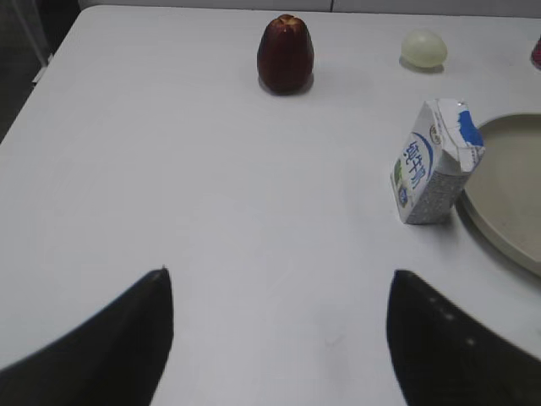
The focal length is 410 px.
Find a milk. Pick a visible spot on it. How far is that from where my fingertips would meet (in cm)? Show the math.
Where the fingertips would meet: pixel (280, 303), depth ~ 12.0 cm
Milk: pixel (436, 160), depth ~ 35.4 cm
Forward = object depth - fingertip depth = 35.4 - 12.0 = 23.4 cm
Right of the fingertips ~ 13.7 cm
Down from the fingertips ~ -5.9 cm
Total distance = sqrt(forward**2 + right**2 + down**2) = sqrt(23.4**2 + 13.7**2 + (-5.9)**2) = 27.7 cm
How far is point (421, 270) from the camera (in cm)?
38.9
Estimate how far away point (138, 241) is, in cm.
38.6
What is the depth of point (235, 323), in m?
0.34
